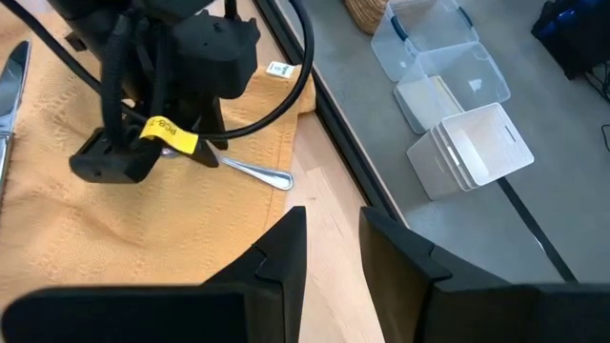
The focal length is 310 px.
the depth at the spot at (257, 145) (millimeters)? 351
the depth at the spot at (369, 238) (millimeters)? 92
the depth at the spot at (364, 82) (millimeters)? 1604
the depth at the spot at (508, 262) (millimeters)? 1443
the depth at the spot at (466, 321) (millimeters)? 48
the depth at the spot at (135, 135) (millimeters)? 208
